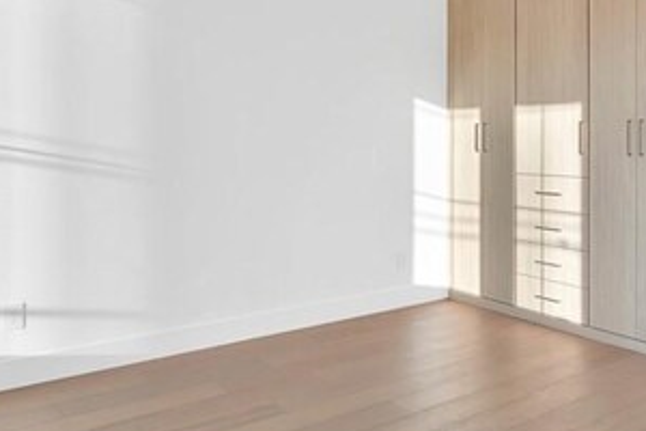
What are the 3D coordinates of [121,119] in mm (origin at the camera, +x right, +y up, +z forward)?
(-1005, 515, 3587)

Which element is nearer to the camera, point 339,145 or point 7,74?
point 7,74

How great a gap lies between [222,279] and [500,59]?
220 cm

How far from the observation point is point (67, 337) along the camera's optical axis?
11.8 feet

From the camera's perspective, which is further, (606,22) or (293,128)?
(293,128)

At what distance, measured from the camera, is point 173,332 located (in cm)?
383

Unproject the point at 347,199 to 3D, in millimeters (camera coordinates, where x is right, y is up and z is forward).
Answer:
(179, 115, 4276)

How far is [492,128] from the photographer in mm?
4217

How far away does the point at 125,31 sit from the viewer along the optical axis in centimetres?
355

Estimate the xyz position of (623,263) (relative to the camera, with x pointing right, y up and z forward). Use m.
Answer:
(1.65, -0.28, 3.37)

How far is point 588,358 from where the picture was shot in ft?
10.9

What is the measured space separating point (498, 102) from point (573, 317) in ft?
4.79

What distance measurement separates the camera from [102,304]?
364 cm

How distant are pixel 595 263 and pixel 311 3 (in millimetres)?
2345

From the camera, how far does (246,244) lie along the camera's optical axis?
3.99 meters

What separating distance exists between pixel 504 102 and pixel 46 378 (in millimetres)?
2919

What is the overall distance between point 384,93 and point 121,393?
230cm

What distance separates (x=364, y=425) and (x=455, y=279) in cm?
206

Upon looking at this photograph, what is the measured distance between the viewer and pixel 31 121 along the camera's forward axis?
337 cm

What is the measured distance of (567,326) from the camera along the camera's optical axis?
12.3ft
